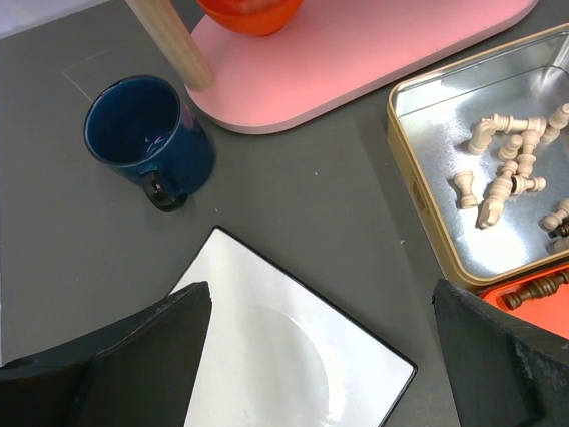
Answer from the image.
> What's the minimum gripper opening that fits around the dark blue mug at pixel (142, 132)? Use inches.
approximately 3.2 in
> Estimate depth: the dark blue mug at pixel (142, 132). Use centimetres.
approximately 38.2 cm
